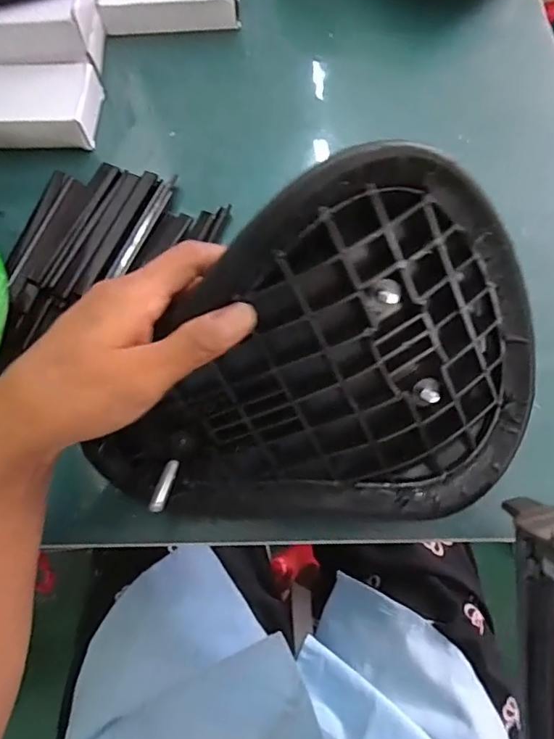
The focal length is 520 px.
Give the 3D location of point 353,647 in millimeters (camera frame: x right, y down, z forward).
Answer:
(61, 224, 425)

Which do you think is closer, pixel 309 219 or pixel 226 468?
pixel 309 219

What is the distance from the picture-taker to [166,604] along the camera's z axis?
0.43 metres

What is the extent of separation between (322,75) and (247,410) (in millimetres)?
420

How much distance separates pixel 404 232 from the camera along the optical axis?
249 mm

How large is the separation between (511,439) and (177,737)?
0.31m

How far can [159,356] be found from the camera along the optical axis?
0.728 ft

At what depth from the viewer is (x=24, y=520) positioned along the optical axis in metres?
0.24

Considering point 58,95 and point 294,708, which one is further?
point 58,95

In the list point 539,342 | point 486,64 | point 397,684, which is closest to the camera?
point 539,342

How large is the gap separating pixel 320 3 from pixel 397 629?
59.3 centimetres

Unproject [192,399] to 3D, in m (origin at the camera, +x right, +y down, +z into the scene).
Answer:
(-0.045, 0.015, 0.273)

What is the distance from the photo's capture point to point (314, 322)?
238 mm

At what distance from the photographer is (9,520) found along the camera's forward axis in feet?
0.76

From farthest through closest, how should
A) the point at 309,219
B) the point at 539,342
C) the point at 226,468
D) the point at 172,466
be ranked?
the point at 539,342, the point at 226,468, the point at 172,466, the point at 309,219

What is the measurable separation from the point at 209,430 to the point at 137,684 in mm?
255

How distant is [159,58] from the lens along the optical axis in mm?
494

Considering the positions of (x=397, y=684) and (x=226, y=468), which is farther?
(x=397, y=684)

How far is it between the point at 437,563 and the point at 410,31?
0.51 m

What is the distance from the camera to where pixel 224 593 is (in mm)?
455

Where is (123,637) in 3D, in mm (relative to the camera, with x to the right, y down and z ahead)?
(-124, 216, 424)

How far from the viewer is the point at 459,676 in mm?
406

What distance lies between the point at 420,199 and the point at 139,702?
0.41 m
